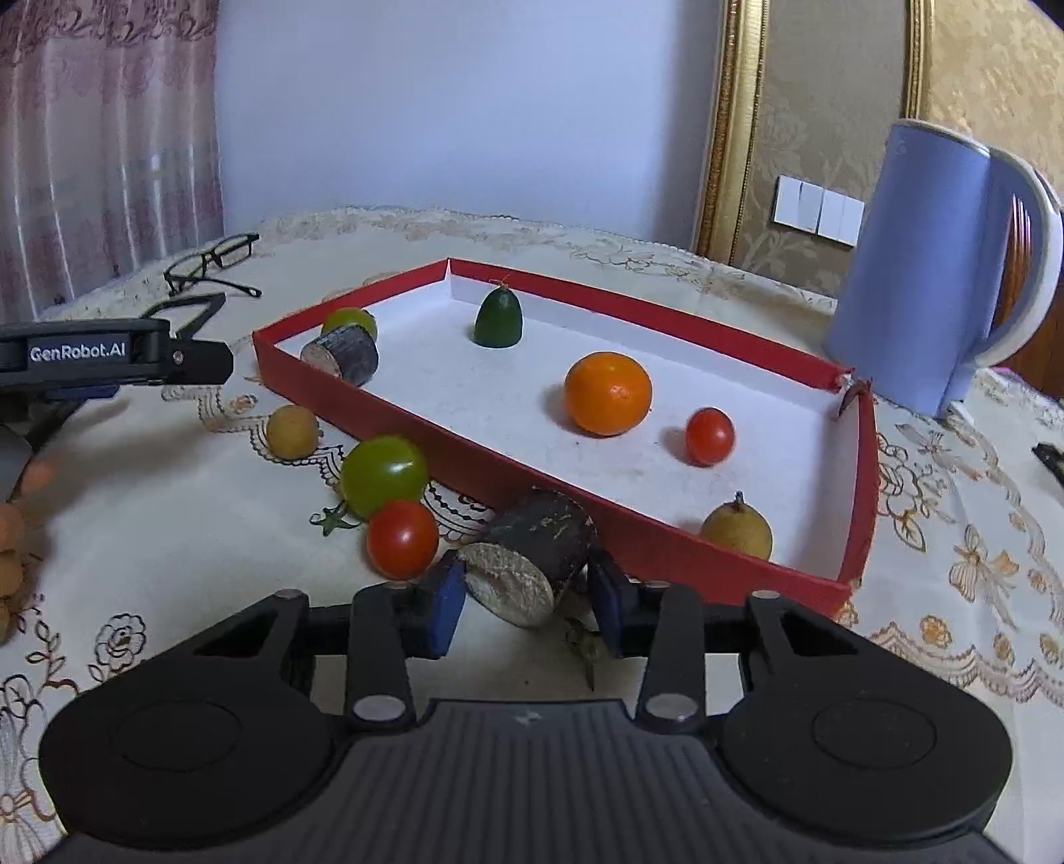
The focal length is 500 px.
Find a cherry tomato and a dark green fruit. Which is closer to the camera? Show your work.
Cherry tomato: at (709, 436), depth ≈ 21.8 cm
Dark green fruit: at (497, 320), depth ≈ 30.6 cm
Compare the depths: 21.8 < 30.6
Closer: cherry tomato
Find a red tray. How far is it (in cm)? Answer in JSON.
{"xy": [506, 466], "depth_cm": 17.4}
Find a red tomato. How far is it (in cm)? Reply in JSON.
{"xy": [401, 539], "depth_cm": 15.7}
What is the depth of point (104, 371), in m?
0.118
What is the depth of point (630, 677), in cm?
14.2
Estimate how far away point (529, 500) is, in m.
0.163
